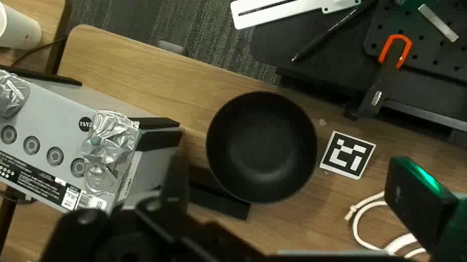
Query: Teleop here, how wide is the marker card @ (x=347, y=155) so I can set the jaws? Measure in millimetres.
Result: 66 mm
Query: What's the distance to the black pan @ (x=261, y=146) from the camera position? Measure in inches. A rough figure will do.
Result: 24 in
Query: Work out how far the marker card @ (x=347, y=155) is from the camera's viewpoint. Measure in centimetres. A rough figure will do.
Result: 58 cm
